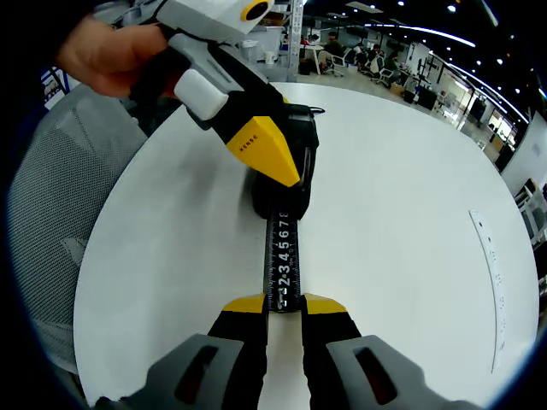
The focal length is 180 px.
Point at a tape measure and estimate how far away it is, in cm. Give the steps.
Pixel: (282, 265)
Endpoints: (265, 260), (298, 260)
Size in the image = 298 - 265 = 33 px
Real size ≈ 2.4 cm
Distance from the camera = focal length · real size / size in the image = 180 · 2.4 / 33 = 13.1 cm
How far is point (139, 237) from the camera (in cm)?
15.0
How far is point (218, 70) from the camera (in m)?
0.086
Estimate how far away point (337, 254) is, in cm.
15.0
